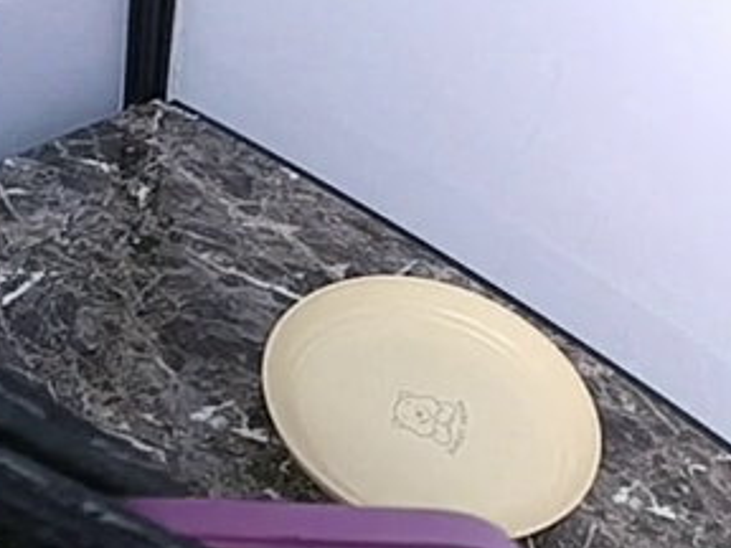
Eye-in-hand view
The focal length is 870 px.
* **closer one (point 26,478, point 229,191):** Point 26,478.
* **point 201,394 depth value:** 47.7 cm.
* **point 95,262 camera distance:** 54.5 cm.
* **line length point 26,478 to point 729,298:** 55.8 cm.
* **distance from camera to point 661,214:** 55.9 cm.
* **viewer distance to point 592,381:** 56.9 cm.
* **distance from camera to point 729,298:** 54.9 cm.
